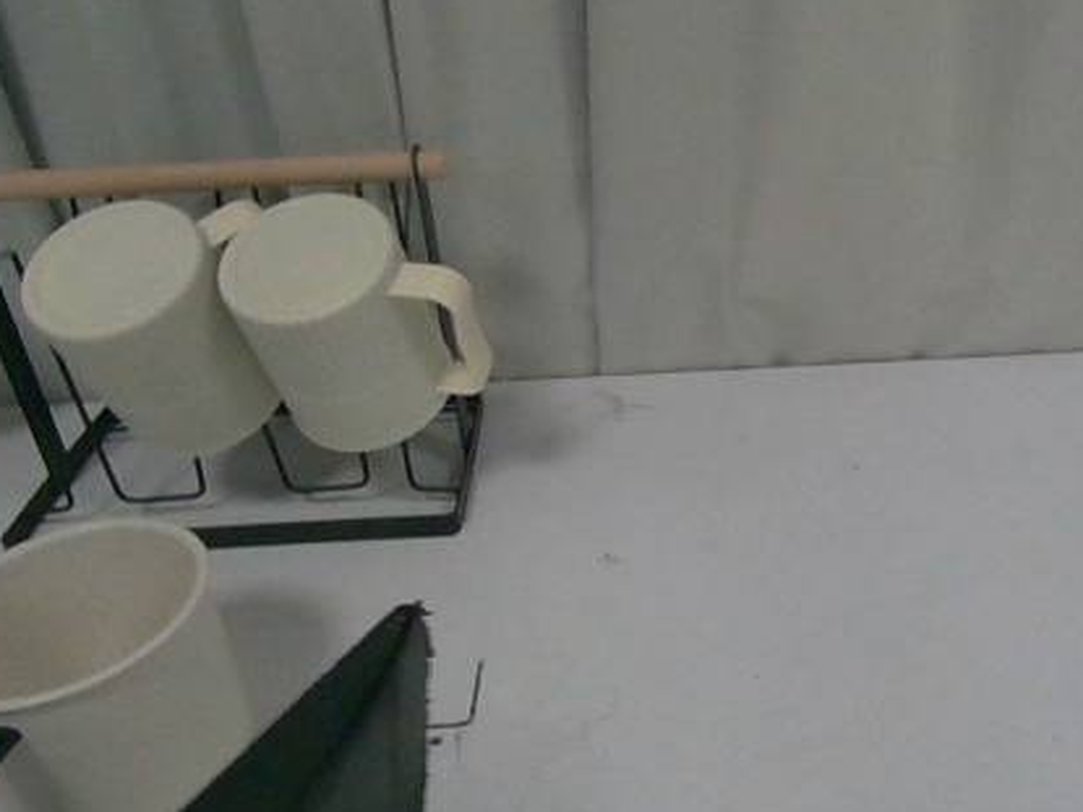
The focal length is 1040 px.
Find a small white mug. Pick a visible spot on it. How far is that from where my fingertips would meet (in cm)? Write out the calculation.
Where the fingertips would meet: pixel (758, 611), depth ≈ 10.0 cm
Small white mug: pixel (121, 285), depth ≈ 42.5 cm
Forward = object depth - fingertip depth = 42.5 - 10.0 = 32.5 cm
Right of the fingertips ≈ -23.6 cm
Down from the fingertips ≈ -6.1 cm
Straight-line distance = √(forward² + right² + down²) = √(32.5² + (-23.6)² + (-6.1)²) = 40.6 cm
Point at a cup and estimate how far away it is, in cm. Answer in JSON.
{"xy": [82, 651], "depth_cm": 40.2}
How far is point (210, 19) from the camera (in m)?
0.508
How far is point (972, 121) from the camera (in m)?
0.555
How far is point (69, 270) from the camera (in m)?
0.431
